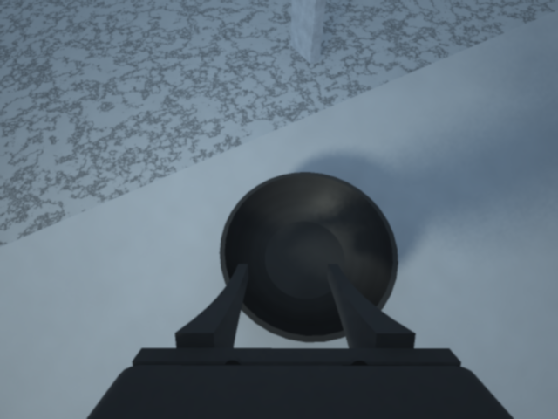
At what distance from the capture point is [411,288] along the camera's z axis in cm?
17.1

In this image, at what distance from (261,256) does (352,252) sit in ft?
0.21

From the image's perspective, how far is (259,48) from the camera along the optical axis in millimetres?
1732

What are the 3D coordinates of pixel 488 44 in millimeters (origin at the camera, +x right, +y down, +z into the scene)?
(246, -193, 298)

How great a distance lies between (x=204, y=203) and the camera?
20.5cm

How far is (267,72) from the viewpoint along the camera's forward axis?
1.60 meters

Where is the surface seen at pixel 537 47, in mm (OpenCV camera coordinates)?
(298, -187, 294)

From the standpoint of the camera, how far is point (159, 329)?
0.532 feet

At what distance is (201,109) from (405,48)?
1400 millimetres

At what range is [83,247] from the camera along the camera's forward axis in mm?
190

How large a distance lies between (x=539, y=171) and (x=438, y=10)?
2.44 meters

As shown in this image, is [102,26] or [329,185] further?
[102,26]

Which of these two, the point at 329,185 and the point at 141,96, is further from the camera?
the point at 141,96

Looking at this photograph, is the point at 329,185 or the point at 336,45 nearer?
the point at 329,185

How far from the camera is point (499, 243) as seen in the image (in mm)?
184

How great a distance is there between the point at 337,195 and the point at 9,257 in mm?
245

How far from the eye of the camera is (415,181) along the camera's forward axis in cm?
21.1
